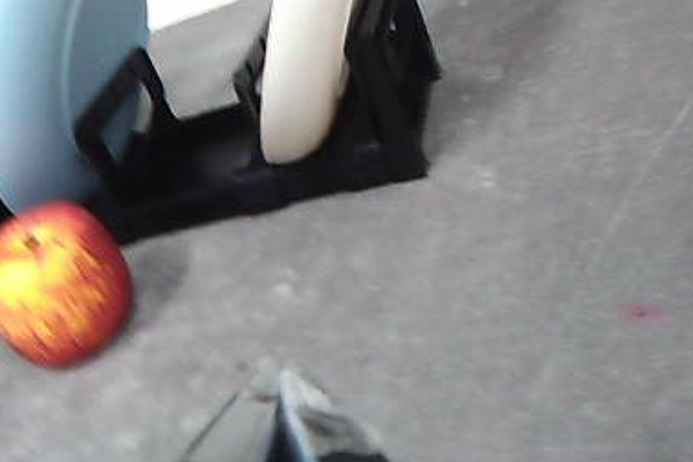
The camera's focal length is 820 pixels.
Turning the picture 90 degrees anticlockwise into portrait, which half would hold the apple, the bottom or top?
bottom
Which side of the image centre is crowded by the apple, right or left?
left
